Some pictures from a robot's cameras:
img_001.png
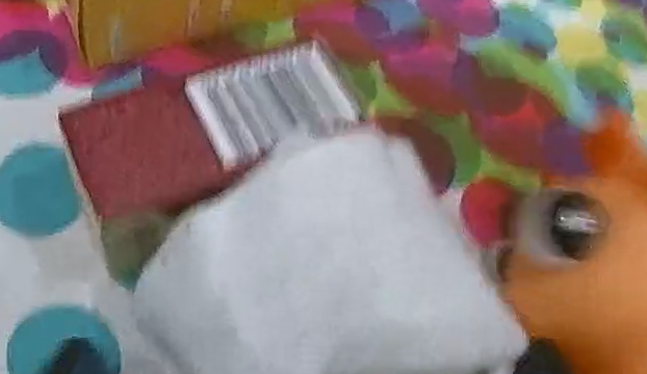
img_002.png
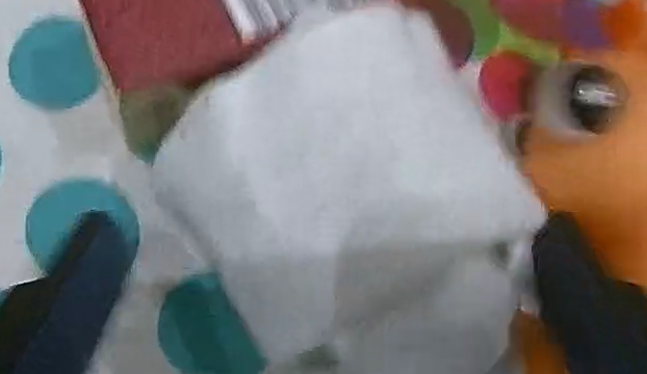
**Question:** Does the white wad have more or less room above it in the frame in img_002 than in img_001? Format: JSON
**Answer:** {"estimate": "less"}

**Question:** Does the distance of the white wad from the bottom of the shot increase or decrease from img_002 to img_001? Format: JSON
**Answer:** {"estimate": "decrease"}

